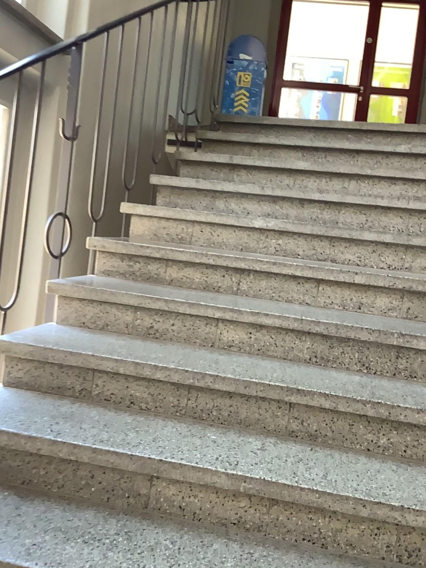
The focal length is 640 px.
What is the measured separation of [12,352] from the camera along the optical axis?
6.68 ft

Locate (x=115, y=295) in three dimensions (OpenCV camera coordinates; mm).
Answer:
(-350, 40, 2295)

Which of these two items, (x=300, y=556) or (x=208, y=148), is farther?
(x=208, y=148)

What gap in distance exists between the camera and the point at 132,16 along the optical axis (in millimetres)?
2863

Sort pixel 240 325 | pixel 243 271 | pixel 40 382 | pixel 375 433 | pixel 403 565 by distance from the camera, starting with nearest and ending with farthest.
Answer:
pixel 403 565
pixel 375 433
pixel 40 382
pixel 240 325
pixel 243 271

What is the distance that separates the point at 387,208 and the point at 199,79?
151cm

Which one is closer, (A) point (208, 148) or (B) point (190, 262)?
(B) point (190, 262)

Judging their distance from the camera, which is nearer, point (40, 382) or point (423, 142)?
point (40, 382)

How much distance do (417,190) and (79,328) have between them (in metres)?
1.73

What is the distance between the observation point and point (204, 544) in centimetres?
153

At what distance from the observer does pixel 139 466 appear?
1647 mm

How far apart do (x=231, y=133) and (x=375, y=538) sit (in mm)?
2688

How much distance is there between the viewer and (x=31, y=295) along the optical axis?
243cm

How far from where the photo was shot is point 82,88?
3.04 metres

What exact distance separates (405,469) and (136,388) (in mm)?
813

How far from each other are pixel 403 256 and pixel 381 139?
115 centimetres

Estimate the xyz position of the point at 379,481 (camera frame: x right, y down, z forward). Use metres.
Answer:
(0.42, 0.50, 1.63)

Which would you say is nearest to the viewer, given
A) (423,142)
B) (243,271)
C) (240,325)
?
(240,325)

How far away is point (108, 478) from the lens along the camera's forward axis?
1678mm

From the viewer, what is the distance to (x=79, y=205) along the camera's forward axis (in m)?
2.72

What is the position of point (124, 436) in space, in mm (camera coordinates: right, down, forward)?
(-242, 414, 1766)

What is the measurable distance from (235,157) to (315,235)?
1007 millimetres

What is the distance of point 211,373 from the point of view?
6.40 ft
